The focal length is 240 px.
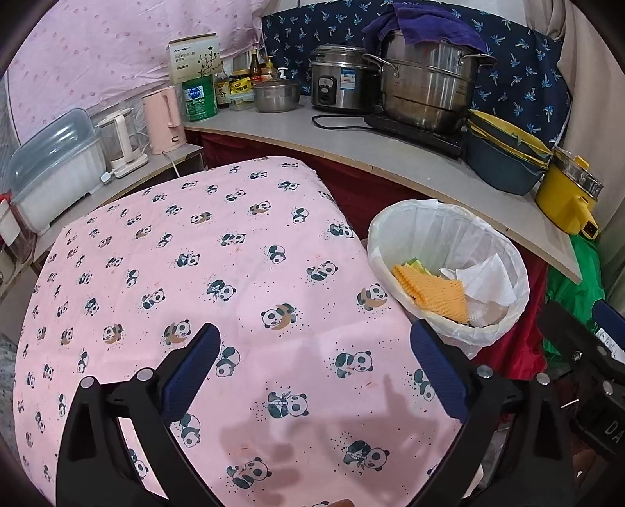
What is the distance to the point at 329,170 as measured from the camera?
0.534 meters

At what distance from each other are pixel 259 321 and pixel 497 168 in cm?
54.1

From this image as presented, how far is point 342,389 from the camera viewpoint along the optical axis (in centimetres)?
18.6

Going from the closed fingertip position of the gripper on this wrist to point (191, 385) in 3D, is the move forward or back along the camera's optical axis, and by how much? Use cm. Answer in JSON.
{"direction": "back", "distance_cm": 5.5}

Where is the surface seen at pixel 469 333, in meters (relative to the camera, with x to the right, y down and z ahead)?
(0.161, 0.083, 0.201)

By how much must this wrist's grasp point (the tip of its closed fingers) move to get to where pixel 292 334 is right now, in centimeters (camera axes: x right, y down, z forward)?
(-2.0, 4.5, 9.7)

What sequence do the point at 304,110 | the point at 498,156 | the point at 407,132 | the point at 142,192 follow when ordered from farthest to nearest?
the point at 304,110, the point at 407,132, the point at 142,192, the point at 498,156

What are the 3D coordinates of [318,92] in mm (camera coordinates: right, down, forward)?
(19, -553, 694)

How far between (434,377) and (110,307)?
14.30 inches

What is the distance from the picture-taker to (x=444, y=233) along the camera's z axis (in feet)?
1.289

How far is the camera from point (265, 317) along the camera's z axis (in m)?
0.242

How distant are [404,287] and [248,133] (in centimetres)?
57.8

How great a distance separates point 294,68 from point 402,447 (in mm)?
1422

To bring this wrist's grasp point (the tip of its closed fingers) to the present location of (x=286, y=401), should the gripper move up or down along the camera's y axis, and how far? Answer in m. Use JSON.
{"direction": "down", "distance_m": 0.094}

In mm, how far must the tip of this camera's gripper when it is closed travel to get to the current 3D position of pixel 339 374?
102

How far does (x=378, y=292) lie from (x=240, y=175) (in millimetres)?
362

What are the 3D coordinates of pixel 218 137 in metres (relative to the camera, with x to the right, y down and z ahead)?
(-0.320, -0.392, 0.705)

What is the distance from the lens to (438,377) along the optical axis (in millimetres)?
78

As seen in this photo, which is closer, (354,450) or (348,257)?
(354,450)

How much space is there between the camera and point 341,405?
17.6 centimetres

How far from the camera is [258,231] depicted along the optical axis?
340 millimetres

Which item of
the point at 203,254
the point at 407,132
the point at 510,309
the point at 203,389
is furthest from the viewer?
the point at 407,132

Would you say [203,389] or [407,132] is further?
[407,132]

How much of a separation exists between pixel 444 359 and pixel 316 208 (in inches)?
12.31

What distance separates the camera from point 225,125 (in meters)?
0.677

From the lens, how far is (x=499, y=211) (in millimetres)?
349

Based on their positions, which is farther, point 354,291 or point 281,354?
point 354,291
